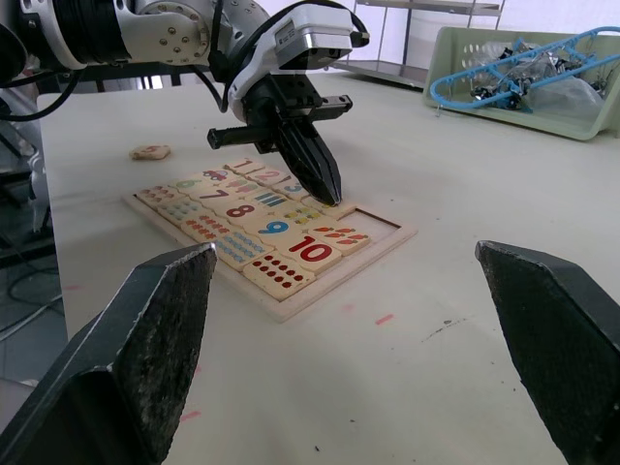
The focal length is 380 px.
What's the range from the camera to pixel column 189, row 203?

The range from the camera to pixel column 189, row 203 is 29.4 cm.

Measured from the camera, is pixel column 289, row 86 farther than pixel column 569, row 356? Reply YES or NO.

YES.

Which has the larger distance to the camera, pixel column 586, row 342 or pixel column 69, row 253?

Looking at pixel column 586, row 342 and pixel column 69, row 253, the one further back is pixel column 69, row 253.

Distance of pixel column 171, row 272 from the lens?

Relative to the camera, pixel column 171, row 272 sits at a depth of 7.5 cm.

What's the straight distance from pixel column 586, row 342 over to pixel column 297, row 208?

Pixel column 586, row 342 and pixel column 297, row 208 are 23.1 cm apart.

